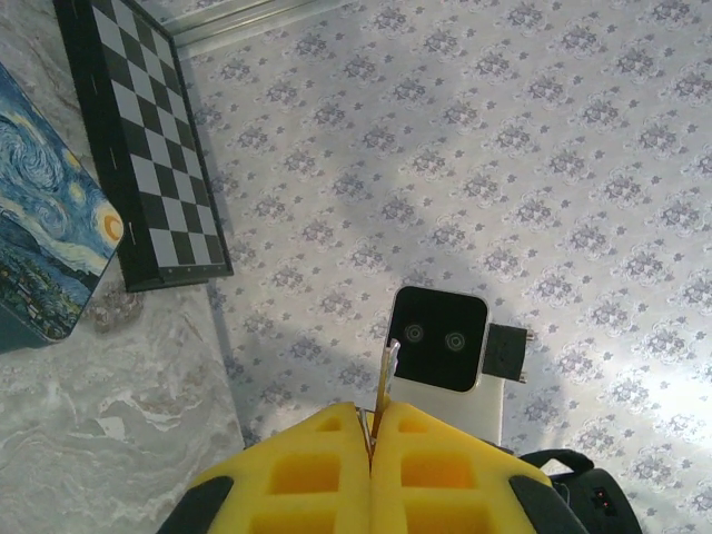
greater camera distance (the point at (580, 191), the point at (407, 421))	The point at (580, 191).
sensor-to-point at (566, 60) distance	64.4 cm.
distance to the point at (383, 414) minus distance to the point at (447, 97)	-58.2 cm.
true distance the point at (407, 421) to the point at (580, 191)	65.7 cm.
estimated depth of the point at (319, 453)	7.1 cm.
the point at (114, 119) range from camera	44.4 cm.
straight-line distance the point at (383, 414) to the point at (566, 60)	72.0 cm.
